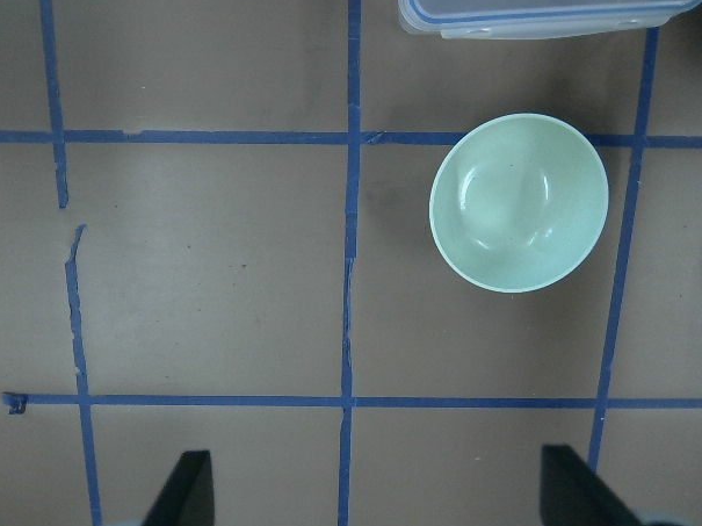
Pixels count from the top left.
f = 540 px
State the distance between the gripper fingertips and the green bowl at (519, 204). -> Estimated at 350 mm.
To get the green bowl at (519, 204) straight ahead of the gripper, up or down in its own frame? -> Shift up.
